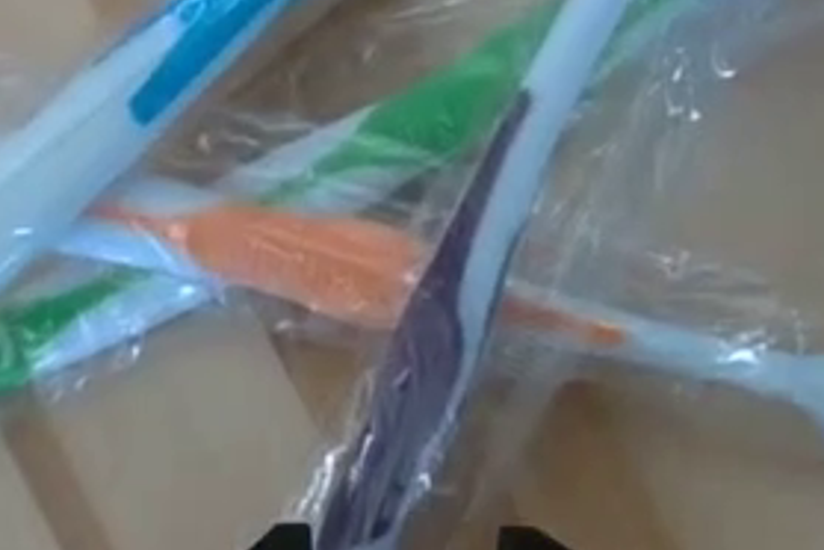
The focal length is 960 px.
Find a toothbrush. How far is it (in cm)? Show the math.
Pixel: (7, 214)
Opposite edges: (69, 86), (135, 158)
Size in pixels = √((135 - 69)² + (158 - 86)²) = 98 px
True size ≈ 1.2 cm
Distance = focal length · true size / size in pixels = 960 · 1.2 / 98 = 11.8 cm
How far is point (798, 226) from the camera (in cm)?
11.9
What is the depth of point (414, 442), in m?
0.127
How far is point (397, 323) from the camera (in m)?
0.124
